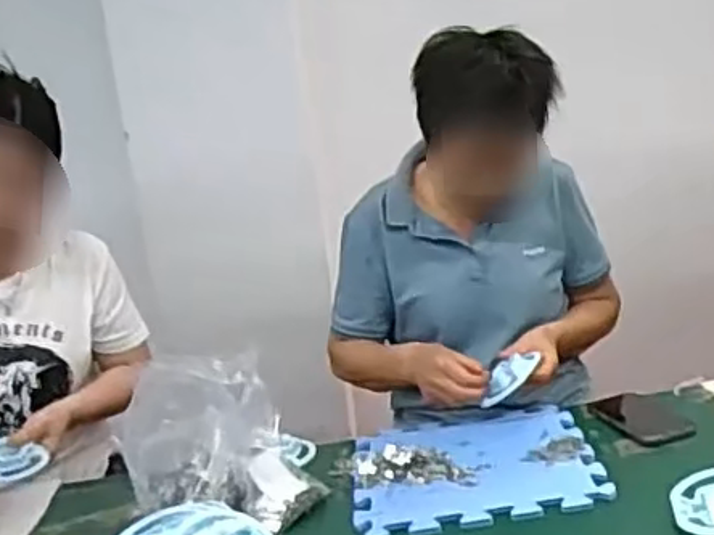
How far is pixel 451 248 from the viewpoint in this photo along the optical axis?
56.52 inches

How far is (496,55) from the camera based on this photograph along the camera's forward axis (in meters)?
1.212

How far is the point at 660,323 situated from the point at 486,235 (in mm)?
453

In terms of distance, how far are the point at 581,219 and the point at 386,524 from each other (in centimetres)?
66.7

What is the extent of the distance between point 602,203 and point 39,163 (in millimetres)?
969

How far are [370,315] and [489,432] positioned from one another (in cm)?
33.9

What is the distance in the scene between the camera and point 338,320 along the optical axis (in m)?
1.541

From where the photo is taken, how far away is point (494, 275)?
1.416 meters

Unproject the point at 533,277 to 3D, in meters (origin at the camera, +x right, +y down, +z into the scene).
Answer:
(0.279, 0.014, 1.406)

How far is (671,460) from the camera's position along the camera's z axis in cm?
107.9

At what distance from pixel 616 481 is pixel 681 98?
757 mm

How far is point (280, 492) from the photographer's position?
1.092 metres

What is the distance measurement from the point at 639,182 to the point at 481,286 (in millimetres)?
382

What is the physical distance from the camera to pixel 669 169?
1.561 meters

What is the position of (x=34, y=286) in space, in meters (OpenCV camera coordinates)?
(-0.531, 0.030, 1.610)

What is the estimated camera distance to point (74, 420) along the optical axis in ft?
5.011

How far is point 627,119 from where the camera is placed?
1.536 meters

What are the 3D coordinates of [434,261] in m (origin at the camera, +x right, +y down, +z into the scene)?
(0.130, -0.011, 1.451)
